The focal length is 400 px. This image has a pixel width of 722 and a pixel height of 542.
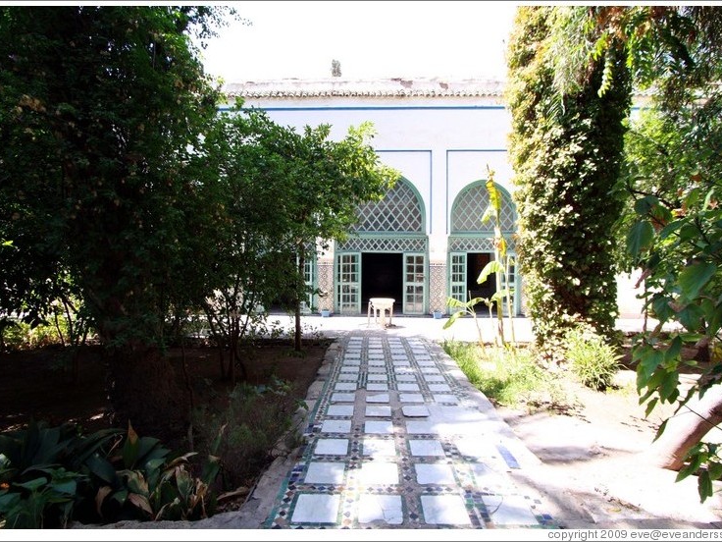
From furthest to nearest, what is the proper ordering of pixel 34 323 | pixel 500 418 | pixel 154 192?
pixel 34 323 → pixel 500 418 → pixel 154 192

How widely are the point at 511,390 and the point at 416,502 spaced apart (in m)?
2.48

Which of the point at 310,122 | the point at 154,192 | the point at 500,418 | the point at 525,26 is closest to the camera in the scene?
the point at 154,192

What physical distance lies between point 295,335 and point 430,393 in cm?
313

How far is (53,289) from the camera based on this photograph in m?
4.68

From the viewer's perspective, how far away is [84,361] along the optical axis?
661 cm

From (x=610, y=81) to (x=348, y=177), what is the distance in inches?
149

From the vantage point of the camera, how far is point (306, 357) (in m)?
6.63

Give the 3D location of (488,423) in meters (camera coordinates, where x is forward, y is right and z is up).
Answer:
(3.63, 1.16, -1.39)

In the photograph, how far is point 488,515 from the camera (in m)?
2.24

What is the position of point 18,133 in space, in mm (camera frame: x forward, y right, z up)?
(2755, -2292, 922)

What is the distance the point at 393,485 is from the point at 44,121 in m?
3.35

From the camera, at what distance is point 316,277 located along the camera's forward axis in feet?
40.3

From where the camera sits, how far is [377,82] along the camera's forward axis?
1239cm

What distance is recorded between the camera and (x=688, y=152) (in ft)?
13.3

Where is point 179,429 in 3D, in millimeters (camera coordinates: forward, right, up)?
(3444, -1536, -1339)

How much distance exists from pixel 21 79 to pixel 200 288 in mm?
1964

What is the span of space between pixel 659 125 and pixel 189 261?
7.79m

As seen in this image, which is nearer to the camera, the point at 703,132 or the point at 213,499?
the point at 213,499

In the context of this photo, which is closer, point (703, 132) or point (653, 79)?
point (703, 132)

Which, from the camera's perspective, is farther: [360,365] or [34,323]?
[360,365]

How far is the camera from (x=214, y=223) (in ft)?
12.1

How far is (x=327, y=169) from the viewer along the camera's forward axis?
6365 mm
